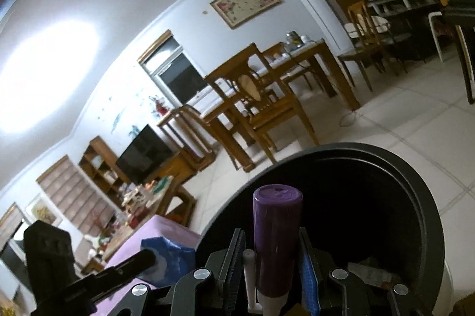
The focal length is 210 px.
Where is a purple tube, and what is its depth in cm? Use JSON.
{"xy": [278, 205], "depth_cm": 9.4}
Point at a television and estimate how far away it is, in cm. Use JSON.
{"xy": [146, 154], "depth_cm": 334.5}
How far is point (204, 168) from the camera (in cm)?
339.2
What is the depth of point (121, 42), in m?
2.367
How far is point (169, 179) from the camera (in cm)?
232.1
